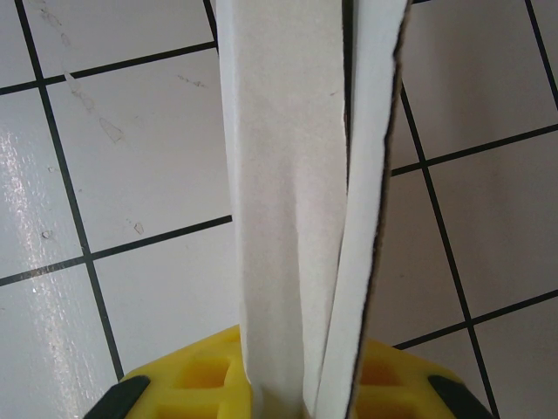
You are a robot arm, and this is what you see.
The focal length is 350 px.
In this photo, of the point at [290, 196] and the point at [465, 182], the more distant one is the point at [465, 182].
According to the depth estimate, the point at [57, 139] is 18.7 centimetres from the camera.
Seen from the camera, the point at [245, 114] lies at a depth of 6.3 centimetres.
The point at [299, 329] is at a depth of 6.5 centimetres.
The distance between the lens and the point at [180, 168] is 19.4 centimetres.
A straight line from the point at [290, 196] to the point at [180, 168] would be 14.5 centimetres long.
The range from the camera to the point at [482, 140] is 21.3 centimetres.
